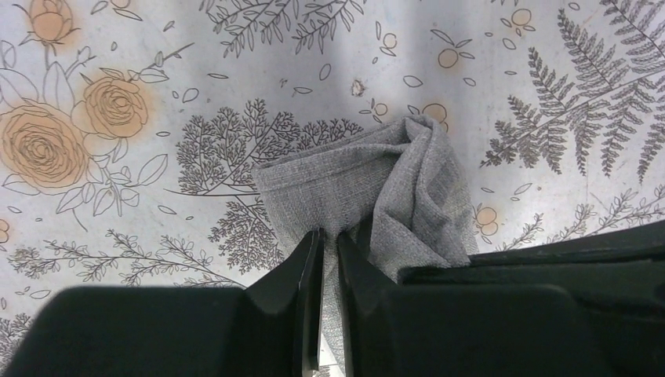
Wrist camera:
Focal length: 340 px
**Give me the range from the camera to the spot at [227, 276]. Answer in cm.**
17.7 cm.

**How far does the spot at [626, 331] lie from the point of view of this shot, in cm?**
6.4 cm.

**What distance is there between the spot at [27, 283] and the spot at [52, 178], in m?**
0.063 m.

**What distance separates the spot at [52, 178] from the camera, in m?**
0.156 m.

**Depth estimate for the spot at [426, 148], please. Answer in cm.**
13.0 cm.

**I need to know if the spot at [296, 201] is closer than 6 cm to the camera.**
Nope.

